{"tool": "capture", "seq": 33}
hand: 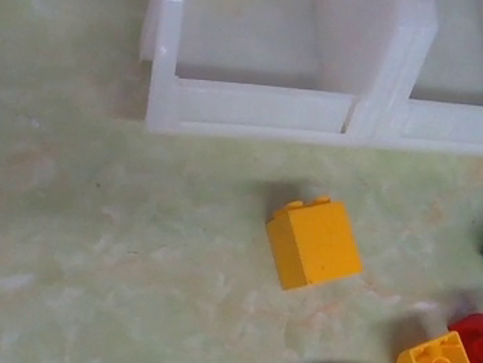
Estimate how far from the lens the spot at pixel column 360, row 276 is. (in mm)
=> 310
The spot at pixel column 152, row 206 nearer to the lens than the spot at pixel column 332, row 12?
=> Yes.
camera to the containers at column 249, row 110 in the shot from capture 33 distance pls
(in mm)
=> 274
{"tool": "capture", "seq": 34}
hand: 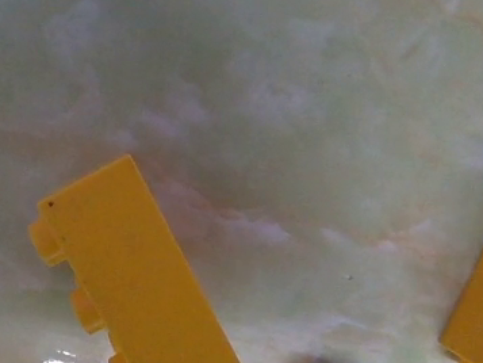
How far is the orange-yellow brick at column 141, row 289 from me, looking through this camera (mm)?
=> 98
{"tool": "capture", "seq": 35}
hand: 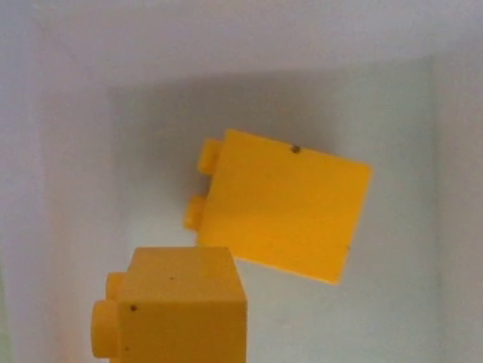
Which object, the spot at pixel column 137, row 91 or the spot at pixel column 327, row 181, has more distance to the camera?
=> spot at pixel column 137, row 91
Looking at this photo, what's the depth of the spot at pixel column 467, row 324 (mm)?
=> 155
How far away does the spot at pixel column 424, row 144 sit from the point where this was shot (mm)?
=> 174
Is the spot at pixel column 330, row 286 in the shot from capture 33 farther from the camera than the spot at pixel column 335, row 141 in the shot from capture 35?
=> Yes.
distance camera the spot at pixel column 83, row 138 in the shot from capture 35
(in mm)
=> 127
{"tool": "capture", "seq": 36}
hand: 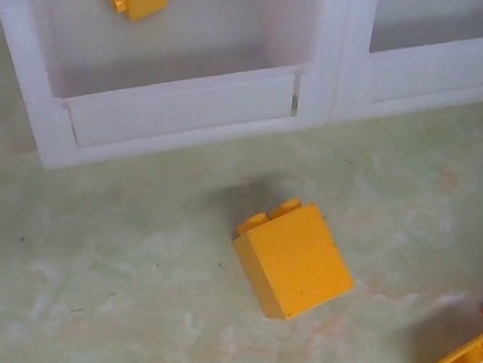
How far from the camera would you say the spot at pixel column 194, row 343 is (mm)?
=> 229
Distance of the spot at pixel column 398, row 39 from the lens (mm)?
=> 282
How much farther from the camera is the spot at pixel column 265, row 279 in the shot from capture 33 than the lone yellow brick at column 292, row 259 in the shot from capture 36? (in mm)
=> 77
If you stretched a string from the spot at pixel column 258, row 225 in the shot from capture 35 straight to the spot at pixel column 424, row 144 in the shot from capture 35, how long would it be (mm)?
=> 66
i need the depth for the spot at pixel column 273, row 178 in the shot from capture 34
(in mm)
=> 134
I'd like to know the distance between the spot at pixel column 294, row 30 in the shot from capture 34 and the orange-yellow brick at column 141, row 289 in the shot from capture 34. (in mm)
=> 72
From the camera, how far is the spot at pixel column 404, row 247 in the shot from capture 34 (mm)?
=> 144
